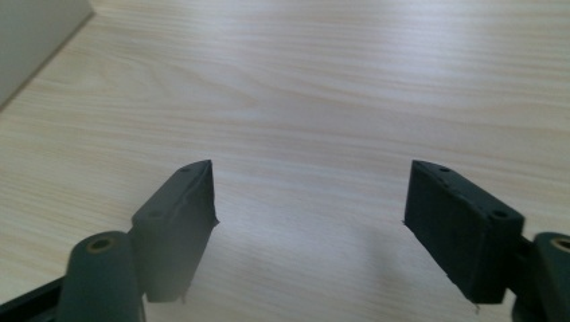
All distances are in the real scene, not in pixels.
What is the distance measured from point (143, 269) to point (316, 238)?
0.269ft

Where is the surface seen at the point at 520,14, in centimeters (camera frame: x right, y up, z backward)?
(15.9, 9.9, -19.5)

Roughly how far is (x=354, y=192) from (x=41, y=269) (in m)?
0.150

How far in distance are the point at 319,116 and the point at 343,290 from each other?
92mm

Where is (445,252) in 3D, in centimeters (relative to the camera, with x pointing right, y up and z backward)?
(4.4, -2.5, -8.0)

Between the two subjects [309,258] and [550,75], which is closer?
[309,258]

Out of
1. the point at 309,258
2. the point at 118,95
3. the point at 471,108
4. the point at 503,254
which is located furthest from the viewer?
the point at 118,95

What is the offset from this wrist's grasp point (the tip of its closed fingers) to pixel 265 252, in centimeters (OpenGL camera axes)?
(-1.7, -3.5, -1.9)

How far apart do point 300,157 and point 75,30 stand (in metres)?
0.209

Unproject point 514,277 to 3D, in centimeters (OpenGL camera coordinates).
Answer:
(5.3, -2.7, -6.7)

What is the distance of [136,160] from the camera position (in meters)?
0.160

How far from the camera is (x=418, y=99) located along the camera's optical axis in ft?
0.548

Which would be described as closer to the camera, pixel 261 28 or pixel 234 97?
pixel 234 97

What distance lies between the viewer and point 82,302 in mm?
49

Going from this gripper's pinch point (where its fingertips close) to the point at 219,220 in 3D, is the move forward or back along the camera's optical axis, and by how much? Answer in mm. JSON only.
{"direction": "forward", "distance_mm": 28}

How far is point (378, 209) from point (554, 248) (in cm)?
7.8

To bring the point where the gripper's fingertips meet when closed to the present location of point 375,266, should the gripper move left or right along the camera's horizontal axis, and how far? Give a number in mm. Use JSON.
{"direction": "right", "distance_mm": 31}

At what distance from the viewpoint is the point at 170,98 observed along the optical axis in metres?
0.181

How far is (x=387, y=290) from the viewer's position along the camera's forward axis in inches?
4.76

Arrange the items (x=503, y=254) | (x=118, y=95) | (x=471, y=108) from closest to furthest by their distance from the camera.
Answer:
(x=503, y=254) < (x=471, y=108) < (x=118, y=95)

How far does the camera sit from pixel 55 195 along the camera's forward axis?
152 millimetres

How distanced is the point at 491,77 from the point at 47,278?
10.00 inches

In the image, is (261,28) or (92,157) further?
(261,28)

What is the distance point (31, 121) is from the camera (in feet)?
0.590

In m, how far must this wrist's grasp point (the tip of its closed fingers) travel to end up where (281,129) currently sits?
0.058

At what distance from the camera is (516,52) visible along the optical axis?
7.04 inches

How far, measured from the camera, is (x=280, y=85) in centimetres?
18.0
